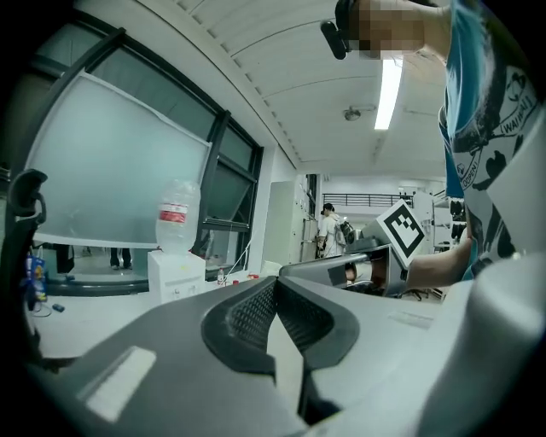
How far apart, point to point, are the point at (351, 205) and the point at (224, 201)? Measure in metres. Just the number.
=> 7.43
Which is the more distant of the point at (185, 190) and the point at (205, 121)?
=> point at (205, 121)
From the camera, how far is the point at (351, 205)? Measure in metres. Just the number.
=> 6.97
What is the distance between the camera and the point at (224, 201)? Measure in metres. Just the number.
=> 1.78
